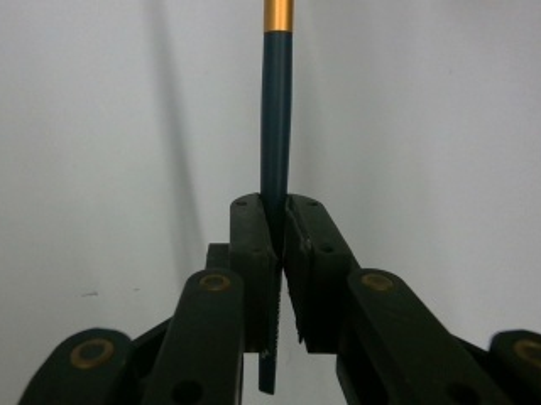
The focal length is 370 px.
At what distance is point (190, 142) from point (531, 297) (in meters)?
0.18

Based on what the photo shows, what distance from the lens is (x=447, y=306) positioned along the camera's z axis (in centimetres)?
18.1

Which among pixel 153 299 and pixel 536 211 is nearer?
pixel 153 299

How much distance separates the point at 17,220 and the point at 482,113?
0.698ft

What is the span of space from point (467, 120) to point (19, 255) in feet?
0.68

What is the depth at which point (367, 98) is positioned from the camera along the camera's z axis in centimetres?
17.0

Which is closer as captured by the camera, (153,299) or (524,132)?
(153,299)

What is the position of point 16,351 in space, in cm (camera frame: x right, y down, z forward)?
(-10.3, 6.1, 14.0)

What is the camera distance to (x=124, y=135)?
0.15 meters

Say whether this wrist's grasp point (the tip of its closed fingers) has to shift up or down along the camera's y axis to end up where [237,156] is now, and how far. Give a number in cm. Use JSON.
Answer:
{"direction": "up", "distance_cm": 2.6}

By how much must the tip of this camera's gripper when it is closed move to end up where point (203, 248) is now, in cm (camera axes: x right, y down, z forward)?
(-2.8, 1.3, 4.3)

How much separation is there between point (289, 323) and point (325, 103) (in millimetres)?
99

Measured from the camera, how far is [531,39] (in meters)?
0.19

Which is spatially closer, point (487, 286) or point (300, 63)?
point (300, 63)

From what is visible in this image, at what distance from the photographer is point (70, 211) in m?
0.14

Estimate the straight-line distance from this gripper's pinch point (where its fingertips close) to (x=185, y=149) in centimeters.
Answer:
6.1

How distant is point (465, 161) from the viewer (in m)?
0.18

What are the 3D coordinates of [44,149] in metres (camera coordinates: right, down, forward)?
(-0.091, -0.021, 0.140)

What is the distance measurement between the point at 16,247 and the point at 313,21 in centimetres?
15.8

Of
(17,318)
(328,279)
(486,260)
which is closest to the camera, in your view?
(328,279)

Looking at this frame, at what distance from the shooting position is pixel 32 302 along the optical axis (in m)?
0.14

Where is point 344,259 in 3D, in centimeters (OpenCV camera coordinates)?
(1.4, 1.1, 7.4)

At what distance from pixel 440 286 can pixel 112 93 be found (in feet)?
0.56

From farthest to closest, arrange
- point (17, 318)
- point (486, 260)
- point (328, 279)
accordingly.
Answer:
point (486, 260) > point (17, 318) > point (328, 279)

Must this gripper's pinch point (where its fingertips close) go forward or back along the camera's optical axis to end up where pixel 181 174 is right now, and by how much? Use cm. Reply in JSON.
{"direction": "forward", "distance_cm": 4.0}

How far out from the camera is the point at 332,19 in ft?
0.54

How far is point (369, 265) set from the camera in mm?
172
